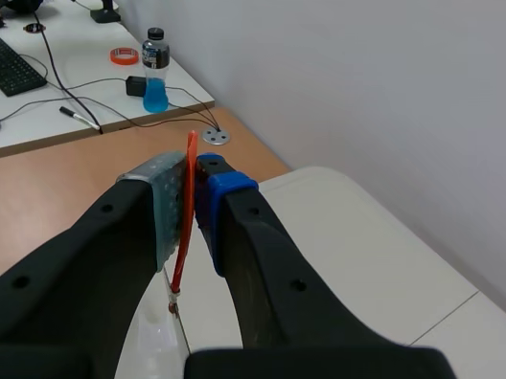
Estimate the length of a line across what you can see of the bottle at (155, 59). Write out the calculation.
Real size ≈ 22.4 cm
Opposite edges: (155, 28), (155, 112)
Size in pixels = 112 − 28 = 84 px
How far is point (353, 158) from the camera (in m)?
0.748
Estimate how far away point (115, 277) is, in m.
0.085
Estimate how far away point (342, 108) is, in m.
0.732
